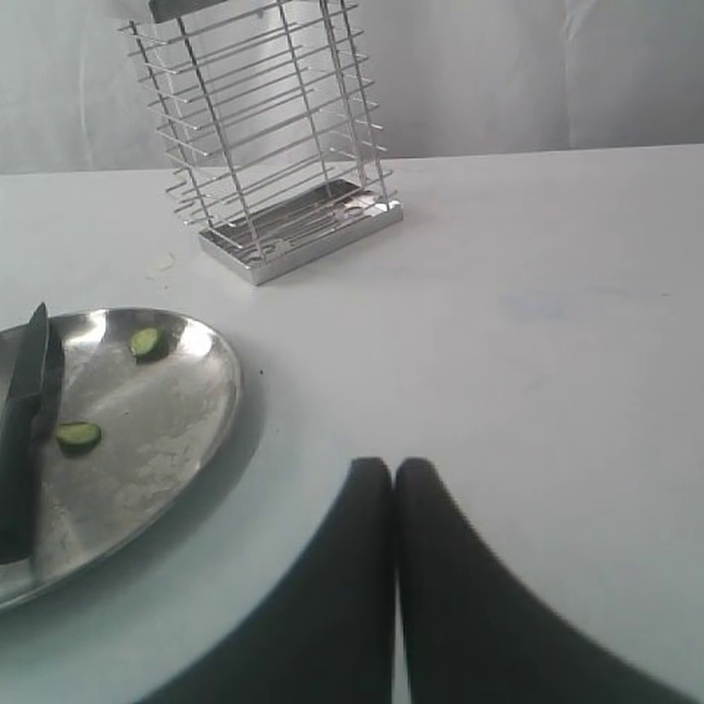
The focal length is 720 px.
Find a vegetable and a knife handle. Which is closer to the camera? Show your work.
Vegetable: at (78, 439), depth ≈ 40.9 cm
Knife handle: at (3, 524), depth ≈ 34.5 cm
Compare the depths: 34.5 < 40.9
Closer: knife handle
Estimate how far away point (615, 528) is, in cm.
31.2
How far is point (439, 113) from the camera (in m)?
0.77
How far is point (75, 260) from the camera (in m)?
0.64
